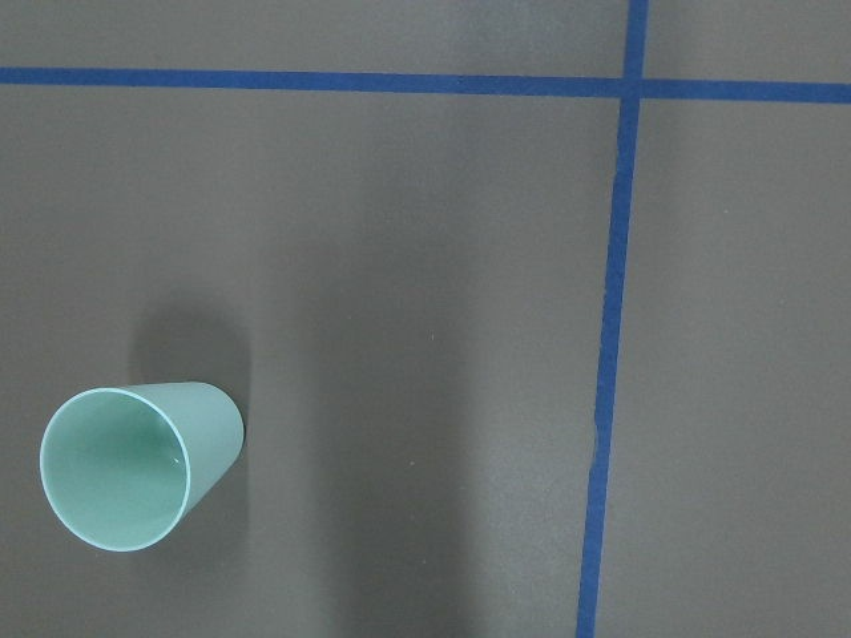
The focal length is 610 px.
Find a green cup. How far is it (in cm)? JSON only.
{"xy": [134, 455], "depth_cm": 34.8}
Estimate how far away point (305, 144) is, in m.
0.349
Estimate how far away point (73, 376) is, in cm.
37.7
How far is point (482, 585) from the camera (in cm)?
35.1
